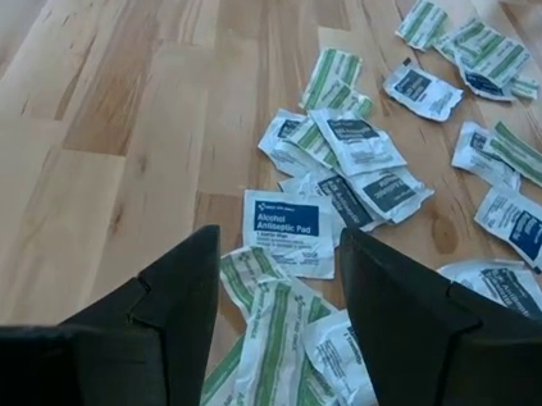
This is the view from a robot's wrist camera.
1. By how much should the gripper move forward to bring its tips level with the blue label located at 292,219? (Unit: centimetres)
~12.1 centimetres
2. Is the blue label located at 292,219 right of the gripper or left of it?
right
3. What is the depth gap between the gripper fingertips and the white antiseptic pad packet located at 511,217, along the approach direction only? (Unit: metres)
~0.150 metres
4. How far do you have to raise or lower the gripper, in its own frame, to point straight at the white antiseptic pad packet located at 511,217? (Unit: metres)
0.060 metres down
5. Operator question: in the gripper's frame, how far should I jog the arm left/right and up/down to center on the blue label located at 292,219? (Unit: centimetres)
1.5 centimetres right and 4.8 centimetres down
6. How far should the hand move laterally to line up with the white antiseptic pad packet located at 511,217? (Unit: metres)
0.162 metres right
